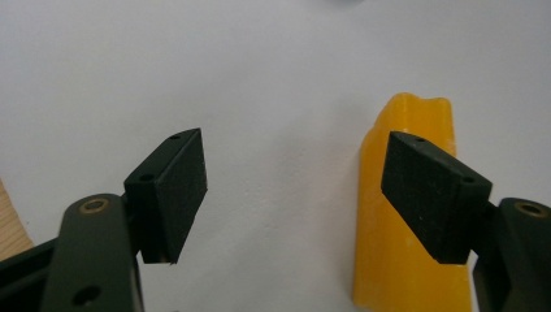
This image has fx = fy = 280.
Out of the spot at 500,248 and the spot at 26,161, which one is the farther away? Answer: The spot at 26,161.
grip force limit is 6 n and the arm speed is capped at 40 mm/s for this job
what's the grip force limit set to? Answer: 6 n
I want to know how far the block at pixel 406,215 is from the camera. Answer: 92 millimeters.
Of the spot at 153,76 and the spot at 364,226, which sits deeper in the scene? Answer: The spot at 153,76.
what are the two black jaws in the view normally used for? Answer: gripping and picking things up
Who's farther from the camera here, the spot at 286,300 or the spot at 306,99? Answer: The spot at 306,99.
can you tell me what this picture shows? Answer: a black two-jaw gripper over a white surface, with an orange-yellow block-like object partly behind the right jaw.
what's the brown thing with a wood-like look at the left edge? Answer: looks like a bit of wooden tabletop
